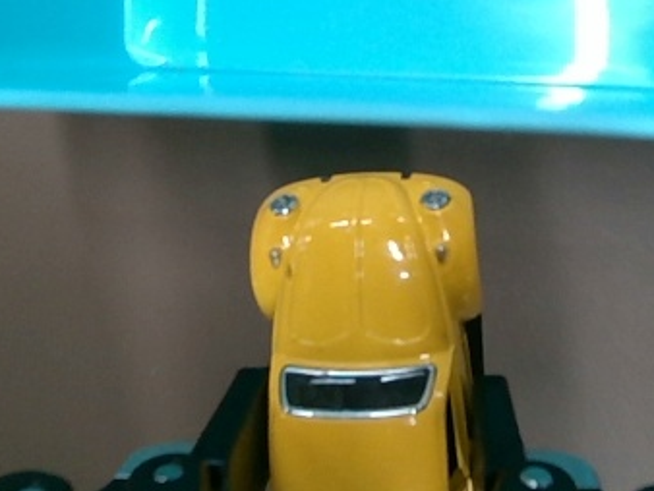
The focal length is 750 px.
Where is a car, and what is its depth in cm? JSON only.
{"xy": [358, 404], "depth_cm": 13.9}
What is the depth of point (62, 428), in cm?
28.5
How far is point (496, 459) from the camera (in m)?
0.13
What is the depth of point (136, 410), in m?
0.28
